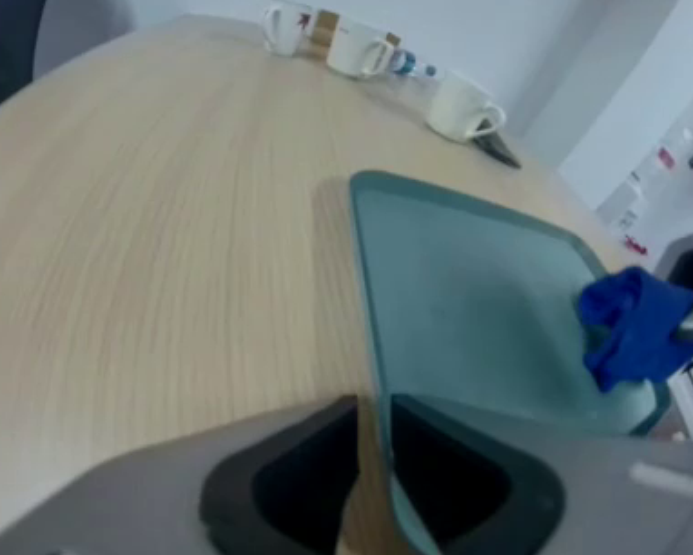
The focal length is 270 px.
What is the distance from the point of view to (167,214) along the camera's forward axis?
0.142m

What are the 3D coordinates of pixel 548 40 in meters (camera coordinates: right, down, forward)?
(0.713, -0.835, 0.626)

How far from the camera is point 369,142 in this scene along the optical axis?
0.907 ft

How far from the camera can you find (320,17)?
20.99 inches

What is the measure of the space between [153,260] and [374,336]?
0.394ft

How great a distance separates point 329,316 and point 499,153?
0.442 meters

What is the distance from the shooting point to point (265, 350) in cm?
11.8

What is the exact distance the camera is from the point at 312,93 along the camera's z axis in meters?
0.321

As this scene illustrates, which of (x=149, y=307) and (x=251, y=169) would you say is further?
(x=251, y=169)

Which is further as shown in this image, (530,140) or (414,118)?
(530,140)

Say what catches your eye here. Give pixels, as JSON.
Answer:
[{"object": "cloth", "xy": [637, 325]}]

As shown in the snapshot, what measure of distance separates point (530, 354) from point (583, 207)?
530 millimetres

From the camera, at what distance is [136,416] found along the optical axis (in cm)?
8.5

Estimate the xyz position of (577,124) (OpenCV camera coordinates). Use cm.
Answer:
(83.9, -55.2, 71.9)

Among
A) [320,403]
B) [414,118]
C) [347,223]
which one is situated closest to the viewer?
[320,403]

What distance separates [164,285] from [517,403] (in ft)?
0.677

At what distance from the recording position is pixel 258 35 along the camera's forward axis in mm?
485

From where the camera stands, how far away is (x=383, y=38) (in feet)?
1.233
